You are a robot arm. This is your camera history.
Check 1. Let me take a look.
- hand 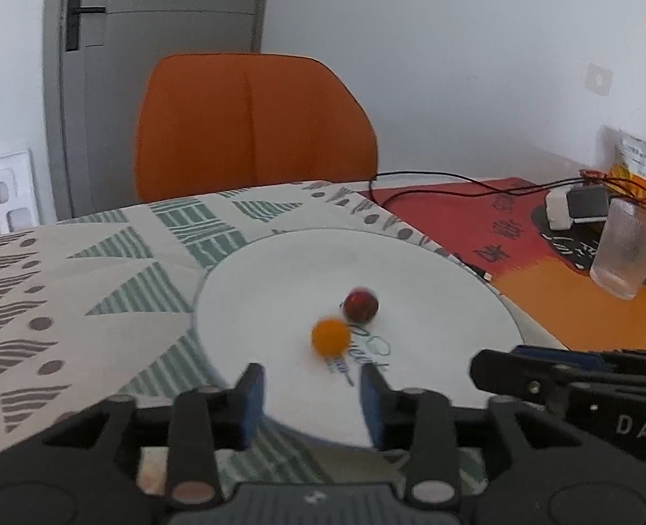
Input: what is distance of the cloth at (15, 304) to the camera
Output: It's about 244 millimetres away.
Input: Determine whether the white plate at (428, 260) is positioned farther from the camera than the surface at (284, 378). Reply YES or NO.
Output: YES.
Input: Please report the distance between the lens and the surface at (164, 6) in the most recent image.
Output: Roughly 1220 millimetres from the viewpoint.
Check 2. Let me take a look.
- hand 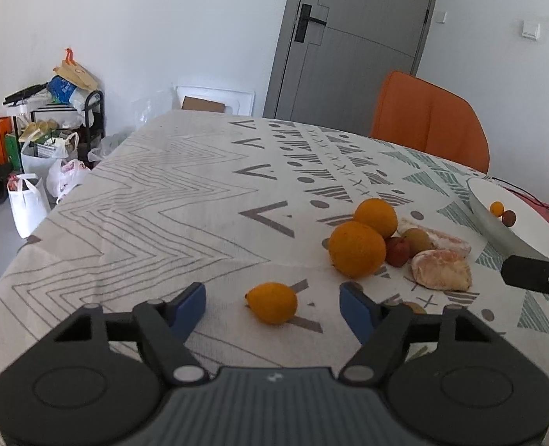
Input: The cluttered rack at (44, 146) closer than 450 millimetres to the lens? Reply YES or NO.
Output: NO.
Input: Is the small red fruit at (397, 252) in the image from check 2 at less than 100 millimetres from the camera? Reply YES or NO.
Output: NO.
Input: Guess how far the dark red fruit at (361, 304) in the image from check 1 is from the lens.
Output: I'd say 272 millimetres.
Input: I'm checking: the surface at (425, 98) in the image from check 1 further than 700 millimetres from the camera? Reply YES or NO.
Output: YES.
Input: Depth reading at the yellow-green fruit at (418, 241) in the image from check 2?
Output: 225 millimetres or so.
